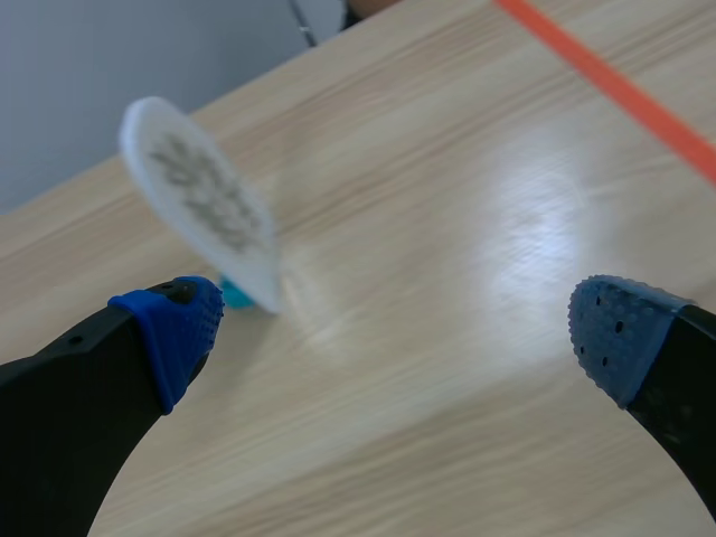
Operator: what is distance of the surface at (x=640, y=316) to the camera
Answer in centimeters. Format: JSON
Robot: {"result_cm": 8}
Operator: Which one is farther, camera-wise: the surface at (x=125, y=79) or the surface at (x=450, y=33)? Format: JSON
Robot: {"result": "surface at (x=125, y=79)"}
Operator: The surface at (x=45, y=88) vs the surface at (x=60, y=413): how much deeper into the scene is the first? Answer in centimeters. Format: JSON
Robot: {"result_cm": 67}
